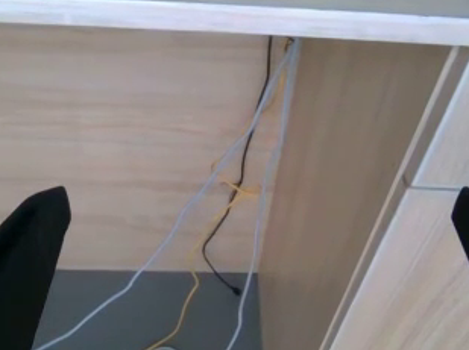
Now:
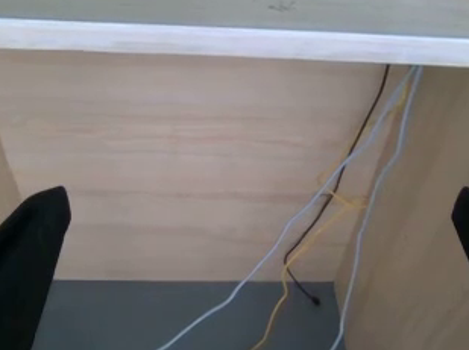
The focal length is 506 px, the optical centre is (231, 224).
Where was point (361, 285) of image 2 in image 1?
[269, 274]
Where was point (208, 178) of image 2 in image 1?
[113, 164]
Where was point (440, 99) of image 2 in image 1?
[311, 83]
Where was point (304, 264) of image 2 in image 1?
[218, 254]
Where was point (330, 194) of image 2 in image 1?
[234, 184]
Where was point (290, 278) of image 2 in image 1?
[209, 268]
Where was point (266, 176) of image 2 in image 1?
[170, 163]
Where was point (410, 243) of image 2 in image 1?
[293, 229]
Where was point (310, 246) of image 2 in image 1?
[227, 235]
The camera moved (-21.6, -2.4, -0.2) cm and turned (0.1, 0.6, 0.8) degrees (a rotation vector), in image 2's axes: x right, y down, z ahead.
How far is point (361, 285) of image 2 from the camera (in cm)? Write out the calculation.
Same point in image 1: (269, 274)
Lens distortion: small
Without the rotation = (269, 274) rotated by (-0.1, -0.6, -0.8) degrees = (264, 274)
Disparity in x = 264 - 361 = -97 px
Pixels from centre = 264 - 231 = 33 px
Depth = (focal length · move right - pixels from centre · move ahead) / disparity = (506 · (-21.6) - 33 · (-0.2)) / (-97) = (-10929.6 - (-6.6)) / (-97) = -10923 / (-97) = 112.6 cm
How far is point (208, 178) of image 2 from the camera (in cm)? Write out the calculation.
Same point in image 1: (113, 164)
Lens distortion: small
Without the rotation = (113, 164) rotated by (-0.1, -0.6, -0.8) degrees = (107, 166)
Disparity in x = 107 - 208 = -101 px
Pixels from centre = 107 - 231 = -124 px
Depth = (focal length · move right - pixels from centre · move ahead) / disparity = (506 · (-21.6) - (-124) · (-0.2)) / (-101) = (-10929.6 - 24.8) / (-101) = -10954.4 / (-101) = 108.5 cm
